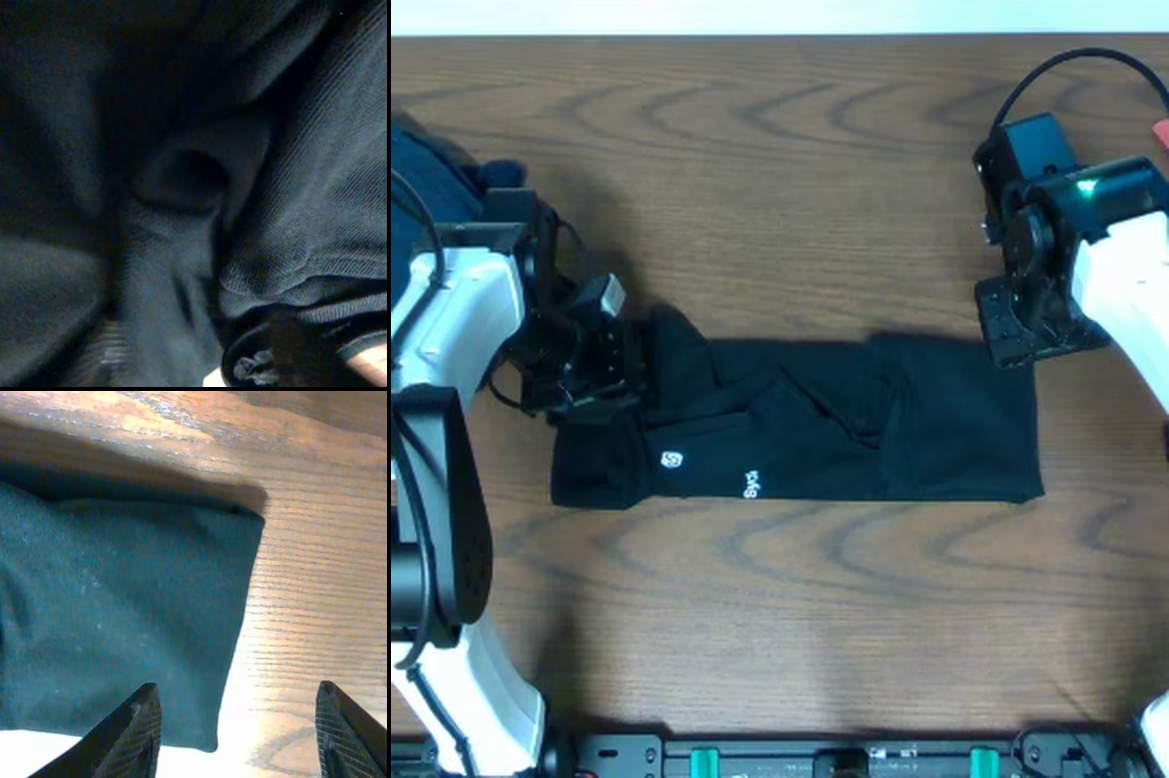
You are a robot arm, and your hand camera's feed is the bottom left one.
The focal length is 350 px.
Euclidean distance to the black garment near (78,605) from fingertips ... 12.3 cm.
